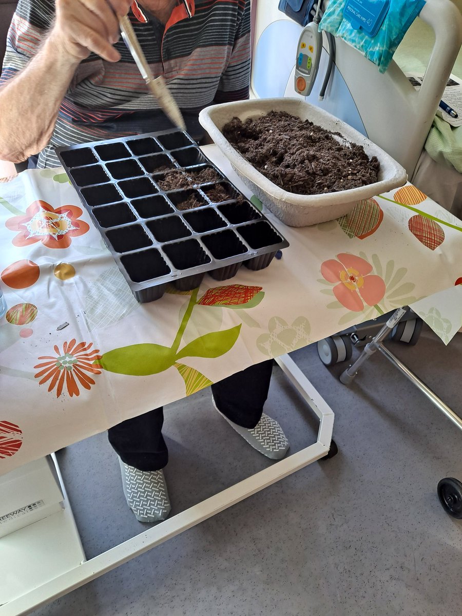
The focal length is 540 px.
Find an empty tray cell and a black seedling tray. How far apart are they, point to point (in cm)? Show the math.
Empty tray cell: pixel (145, 265), depth ≈ 67.8 cm
Black seedling tray: pixel (165, 212), depth ≈ 74.7 cm
Gap across the image ≈ 8.2 cm
Depth gap = 74.7 - 67.8 = 6.9 cm
Total distance = sqrt(gap across the image^2 + depth gap^2) = sqrt(8.2^2 + 6.9^2) = 10.7 cm
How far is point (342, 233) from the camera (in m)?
0.788
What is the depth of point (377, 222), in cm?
80.6
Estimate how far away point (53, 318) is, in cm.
63.9
